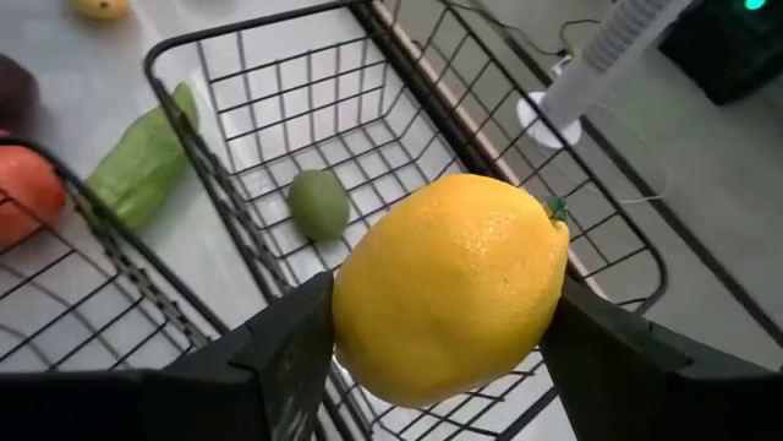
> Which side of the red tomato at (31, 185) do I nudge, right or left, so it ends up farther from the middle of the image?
Right
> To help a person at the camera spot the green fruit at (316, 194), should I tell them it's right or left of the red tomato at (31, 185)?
Right
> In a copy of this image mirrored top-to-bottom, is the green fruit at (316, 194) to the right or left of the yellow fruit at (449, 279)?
Left
